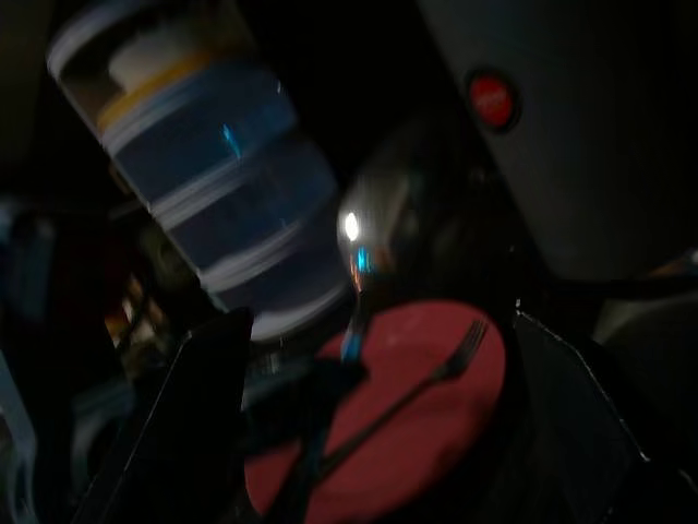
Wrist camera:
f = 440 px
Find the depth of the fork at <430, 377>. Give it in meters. 0.332 m
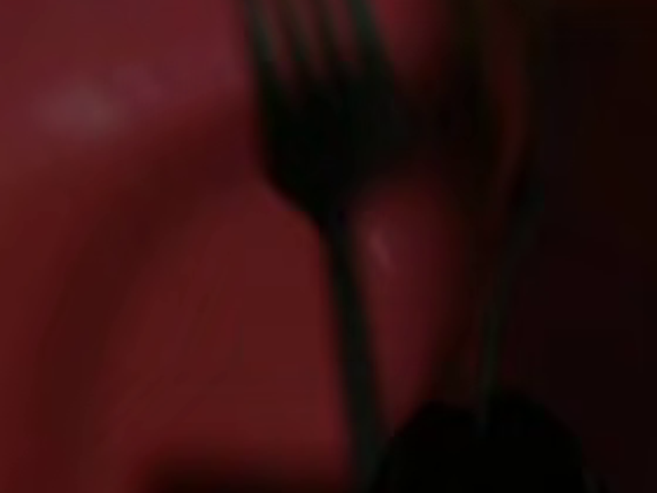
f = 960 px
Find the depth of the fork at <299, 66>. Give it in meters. 0.159 m
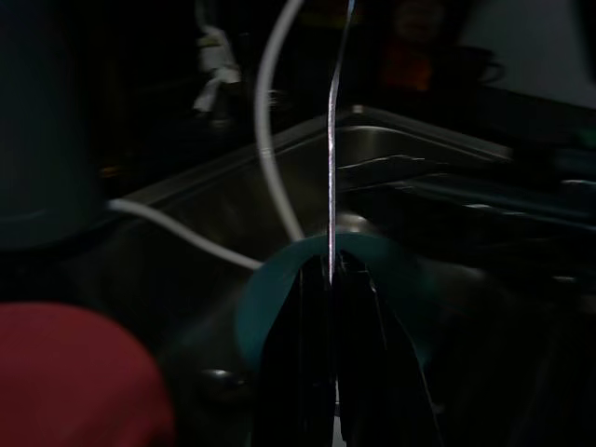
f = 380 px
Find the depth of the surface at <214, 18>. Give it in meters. 0.424 m
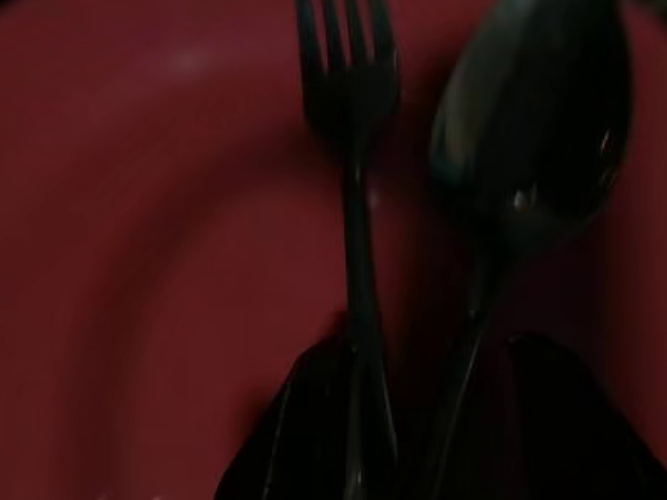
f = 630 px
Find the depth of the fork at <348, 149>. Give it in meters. 0.144 m
